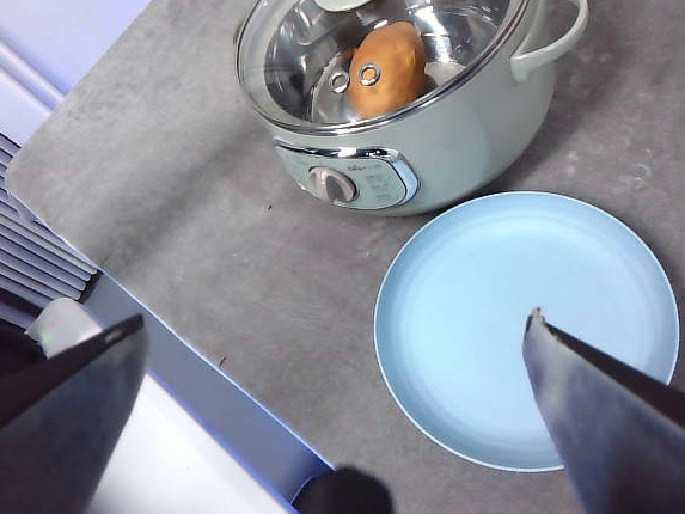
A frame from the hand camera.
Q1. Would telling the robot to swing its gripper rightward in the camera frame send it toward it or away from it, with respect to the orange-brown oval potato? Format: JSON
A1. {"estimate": "toward it"}

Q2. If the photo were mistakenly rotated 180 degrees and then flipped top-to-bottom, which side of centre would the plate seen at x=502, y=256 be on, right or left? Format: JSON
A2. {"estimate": "left"}

